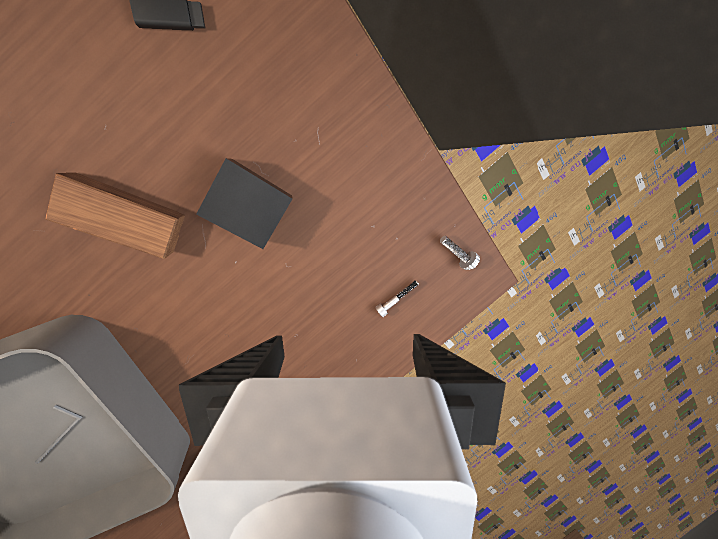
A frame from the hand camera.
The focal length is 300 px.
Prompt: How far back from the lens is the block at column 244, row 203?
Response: ~26.3 centimetres.

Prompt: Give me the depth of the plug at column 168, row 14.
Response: ~23.0 centimetres.

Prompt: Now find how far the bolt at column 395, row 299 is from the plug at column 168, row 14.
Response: ~32.3 centimetres.

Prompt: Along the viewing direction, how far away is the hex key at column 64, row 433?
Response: ~32.3 centimetres.

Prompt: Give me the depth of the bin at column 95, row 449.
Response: ~34.0 centimetres.

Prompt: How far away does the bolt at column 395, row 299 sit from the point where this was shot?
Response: ~35.4 centimetres.

